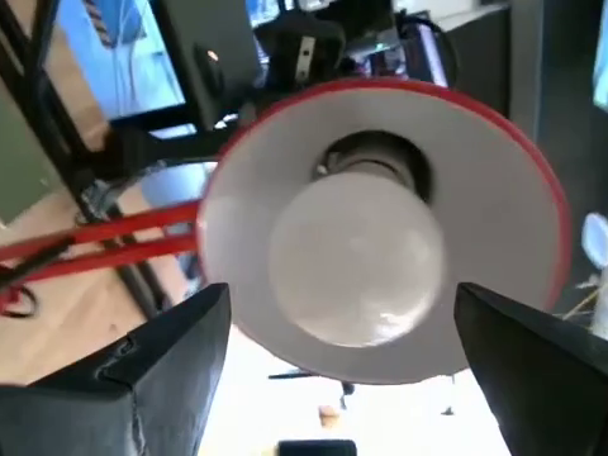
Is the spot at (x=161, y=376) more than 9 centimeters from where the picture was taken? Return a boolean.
false
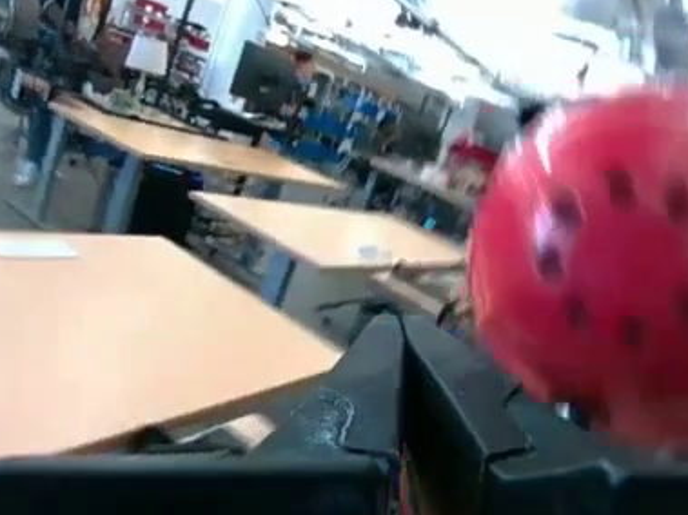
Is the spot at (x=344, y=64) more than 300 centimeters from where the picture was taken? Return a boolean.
true
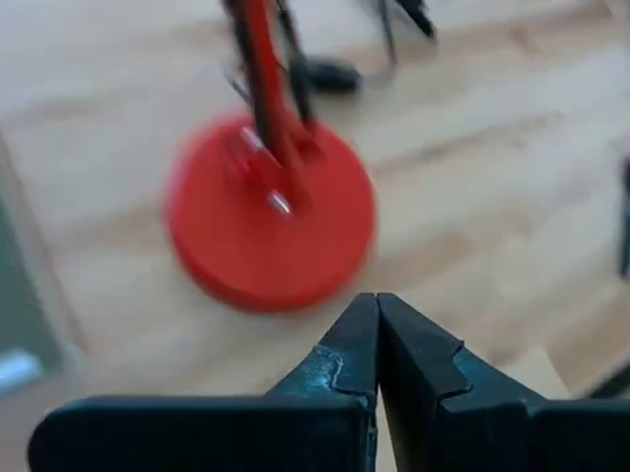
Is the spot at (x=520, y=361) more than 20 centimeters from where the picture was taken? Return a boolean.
true
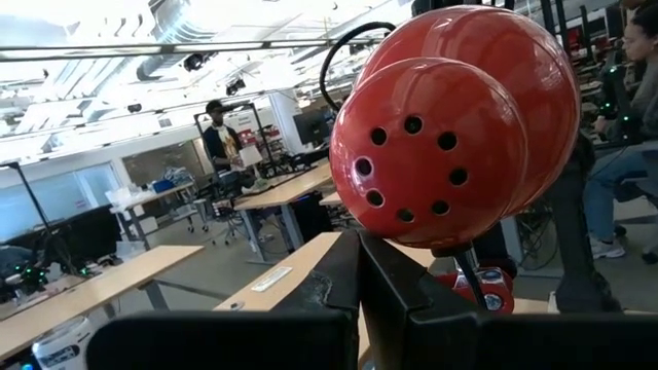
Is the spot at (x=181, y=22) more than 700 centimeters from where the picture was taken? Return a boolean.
false
